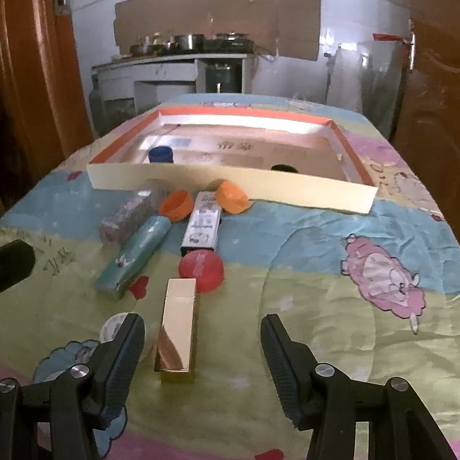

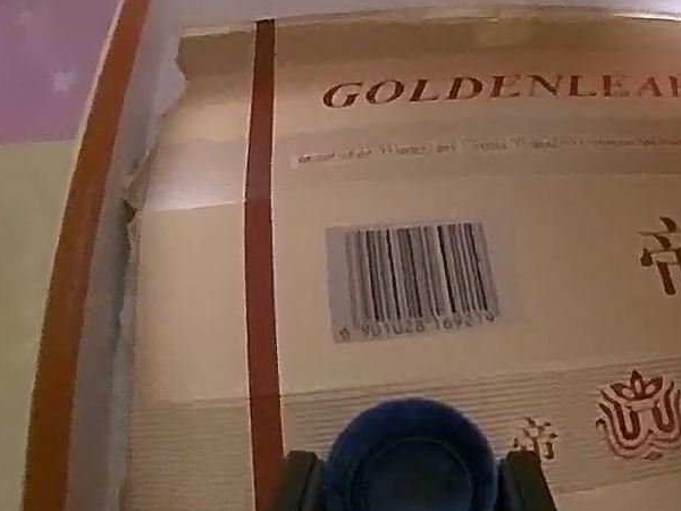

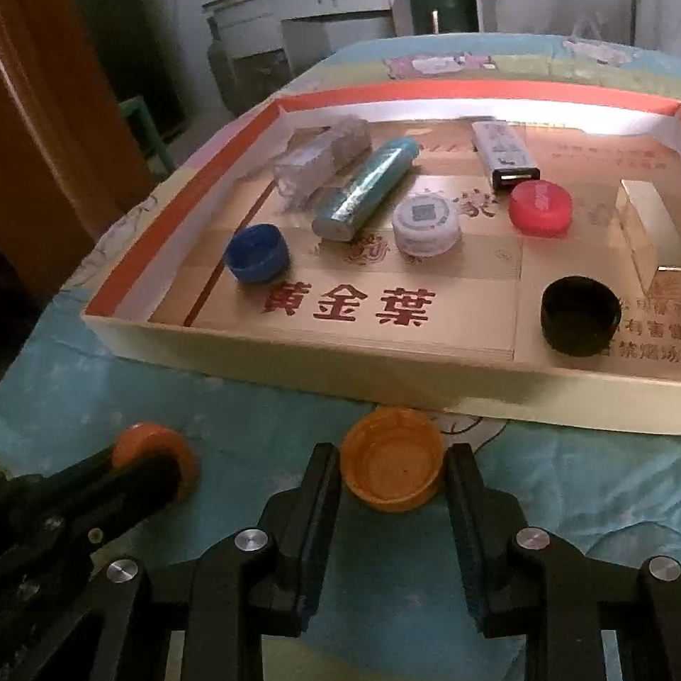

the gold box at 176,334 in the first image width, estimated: 2.0 centimeters
